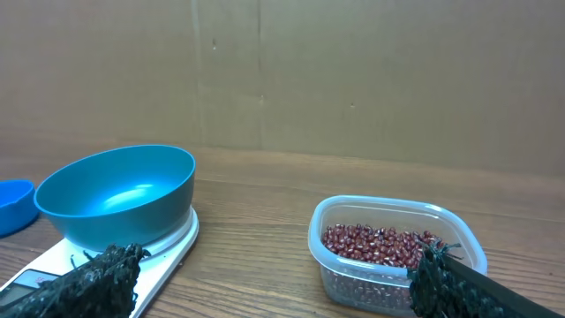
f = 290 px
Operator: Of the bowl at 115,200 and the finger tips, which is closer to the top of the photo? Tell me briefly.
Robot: The bowl at 115,200 is nearer the top of the photo than the finger tips.
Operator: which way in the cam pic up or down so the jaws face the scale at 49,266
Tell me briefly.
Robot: Down, in its own frame.
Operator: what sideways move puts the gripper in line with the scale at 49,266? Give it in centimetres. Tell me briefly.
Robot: Approximately 25.4 centimeters left.
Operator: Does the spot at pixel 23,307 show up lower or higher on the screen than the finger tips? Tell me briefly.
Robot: The spot at pixel 23,307 is lower in the picture.
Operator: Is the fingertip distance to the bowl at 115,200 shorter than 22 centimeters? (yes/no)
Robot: no
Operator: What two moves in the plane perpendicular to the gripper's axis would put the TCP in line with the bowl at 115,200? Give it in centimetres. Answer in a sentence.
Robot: The alignment correction needed for the bowl at 115,200 in the gripper frame is 22.9 centimeters left and 14.5 centimeters down.
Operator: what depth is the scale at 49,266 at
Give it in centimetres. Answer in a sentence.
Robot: The camera is 31.3 centimeters from the scale at 49,266.
